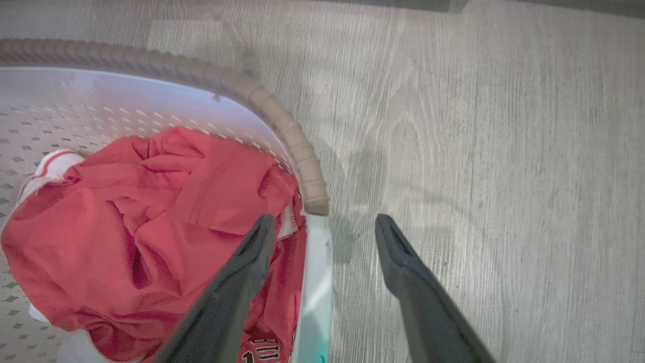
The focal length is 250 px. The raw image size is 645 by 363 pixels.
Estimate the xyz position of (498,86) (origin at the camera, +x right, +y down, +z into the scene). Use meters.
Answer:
(0.182, -0.096, 0.247)

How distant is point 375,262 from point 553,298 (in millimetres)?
172

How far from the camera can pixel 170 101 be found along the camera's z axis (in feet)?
0.45

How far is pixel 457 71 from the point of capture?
25.1cm

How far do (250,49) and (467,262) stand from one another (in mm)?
307

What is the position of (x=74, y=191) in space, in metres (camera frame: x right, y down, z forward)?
(-0.200, 0.009, 0.195)

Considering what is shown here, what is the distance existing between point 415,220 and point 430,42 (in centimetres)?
18.5

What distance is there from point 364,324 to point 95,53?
27.4 centimetres

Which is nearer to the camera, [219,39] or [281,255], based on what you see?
[281,255]

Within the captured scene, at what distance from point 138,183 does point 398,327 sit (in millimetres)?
246

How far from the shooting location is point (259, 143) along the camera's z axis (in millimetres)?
152

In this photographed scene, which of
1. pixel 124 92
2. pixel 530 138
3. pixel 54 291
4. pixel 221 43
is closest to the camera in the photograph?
pixel 124 92

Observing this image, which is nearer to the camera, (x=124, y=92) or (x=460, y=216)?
(x=124, y=92)

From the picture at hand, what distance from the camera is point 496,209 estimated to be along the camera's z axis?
23.6 cm

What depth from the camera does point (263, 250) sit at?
88 mm

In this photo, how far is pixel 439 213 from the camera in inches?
9.41

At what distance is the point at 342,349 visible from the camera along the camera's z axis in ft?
0.75

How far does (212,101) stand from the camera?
126 millimetres

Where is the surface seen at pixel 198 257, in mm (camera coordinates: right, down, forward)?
(-85, 54, 173)

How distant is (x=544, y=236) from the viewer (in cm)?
23.0

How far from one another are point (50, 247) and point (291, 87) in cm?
24.6

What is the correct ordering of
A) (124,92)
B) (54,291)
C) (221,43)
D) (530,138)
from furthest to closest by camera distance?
(221,43) → (530,138) → (54,291) → (124,92)
